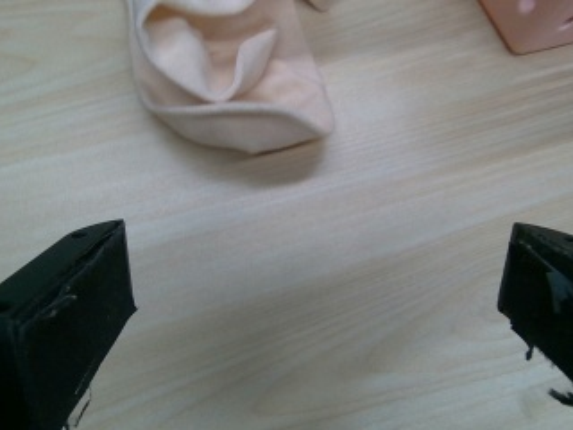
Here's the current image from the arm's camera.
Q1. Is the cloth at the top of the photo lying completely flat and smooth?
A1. No, the cloth is folded and rumpled.

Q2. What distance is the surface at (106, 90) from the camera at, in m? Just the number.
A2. 0.175

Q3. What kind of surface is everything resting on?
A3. It is a pale surface with a wood-grain pattern.

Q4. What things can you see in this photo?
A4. There is a peach cloth, part of a pink object with holes or spots in the top right corner, and two black gripper fingers.

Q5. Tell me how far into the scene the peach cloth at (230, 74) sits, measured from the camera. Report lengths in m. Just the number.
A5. 0.170

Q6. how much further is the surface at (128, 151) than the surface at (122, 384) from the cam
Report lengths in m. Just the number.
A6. 0.029

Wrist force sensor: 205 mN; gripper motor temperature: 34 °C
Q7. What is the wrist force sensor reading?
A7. The wrist force sensor reads 205 mN.

